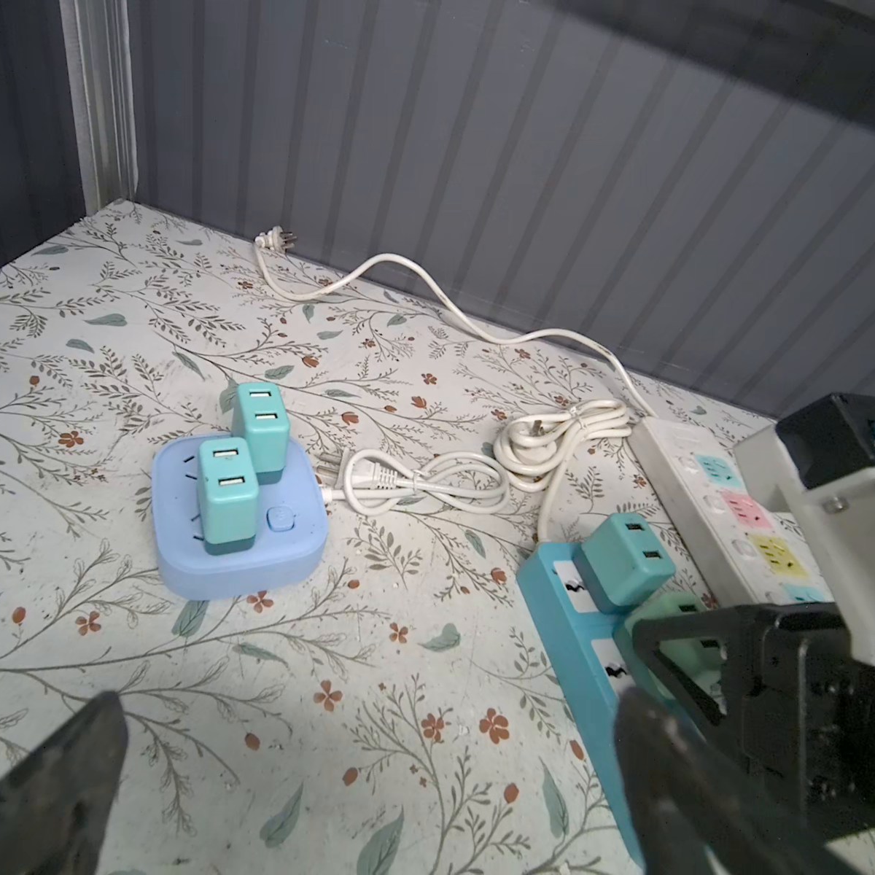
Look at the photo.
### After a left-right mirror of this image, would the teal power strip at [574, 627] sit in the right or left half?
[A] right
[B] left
[B]

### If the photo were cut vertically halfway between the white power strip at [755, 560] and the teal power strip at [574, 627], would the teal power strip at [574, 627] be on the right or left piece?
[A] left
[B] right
[A]

